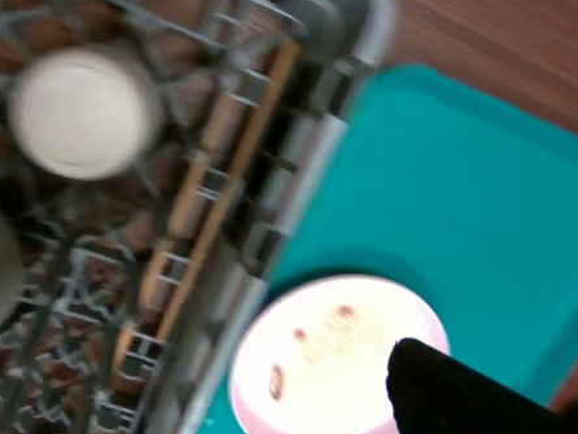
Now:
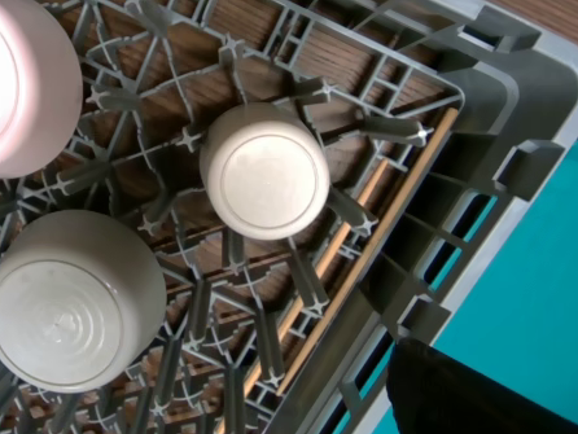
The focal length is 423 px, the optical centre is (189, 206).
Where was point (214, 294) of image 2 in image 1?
[81, 251]
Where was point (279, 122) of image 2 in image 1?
[78, 49]
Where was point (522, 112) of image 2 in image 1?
[341, 34]
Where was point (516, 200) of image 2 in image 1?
[332, 118]
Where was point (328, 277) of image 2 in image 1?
[195, 221]
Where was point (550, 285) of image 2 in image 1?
[399, 207]
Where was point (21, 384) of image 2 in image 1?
out of view
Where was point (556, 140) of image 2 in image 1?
[363, 57]
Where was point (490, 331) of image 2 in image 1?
[352, 256]
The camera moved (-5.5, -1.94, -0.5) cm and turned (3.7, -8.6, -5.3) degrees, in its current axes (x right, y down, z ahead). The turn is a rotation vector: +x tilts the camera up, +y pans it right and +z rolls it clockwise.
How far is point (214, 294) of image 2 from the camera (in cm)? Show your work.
In image 1: (81, 251)
Lens distortion: small
With the camera's turn undone = (81, 251) rotated by (-3.7, 8.6, 5.3) degrees = (141, 270)
Parallax in x = 141 - 214 = -73 px
Pixels from centre = 141 - 189 = -48 px
Depth = (focal length * move right - pixels from centre * move ahead) / parallax = (423 * (-5.5) - (-48) * (-0.5)) / (-73) = (-2326.5 - 24) / (-73) = -2350.5 / (-73) = 32.2 cm
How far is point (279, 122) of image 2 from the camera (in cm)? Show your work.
In image 1: (78, 49)
Lens distortion: small
With the camera's turn undone = (78, 49) rotated by (-3.7, 8.6, 5.3) degrees = (158, 77)
Parallax in x = 158 - 279 = -121 px
Pixels from centre = 158 - 189 = -31 px
Depth = (focal length * move right - pixels from centre * move ahead) / parallax = (423 * (-5.5) - (-31) * (-0.5)) / (-121) = (-2326.5 - 15.5) / (-121) = -2342 / (-121) = 19.4 cm
